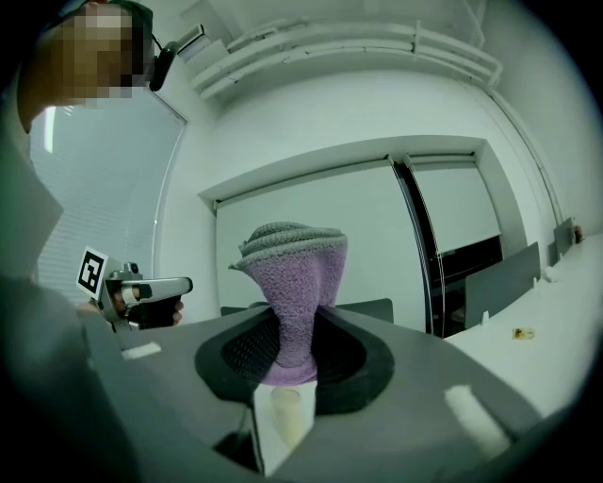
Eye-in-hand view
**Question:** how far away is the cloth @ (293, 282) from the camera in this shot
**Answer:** 88 millimetres.

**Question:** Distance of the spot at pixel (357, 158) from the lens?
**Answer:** Roughly 772 millimetres.

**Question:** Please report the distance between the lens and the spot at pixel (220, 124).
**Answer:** Somewhere near 1047 millimetres.

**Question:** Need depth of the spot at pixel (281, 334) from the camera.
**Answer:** Around 93 millimetres.

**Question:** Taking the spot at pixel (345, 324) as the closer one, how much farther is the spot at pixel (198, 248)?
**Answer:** 786 millimetres more distance.

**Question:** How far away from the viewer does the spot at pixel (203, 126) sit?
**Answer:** 950 millimetres.

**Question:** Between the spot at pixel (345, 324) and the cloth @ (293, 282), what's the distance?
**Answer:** Straight line: 40 millimetres.

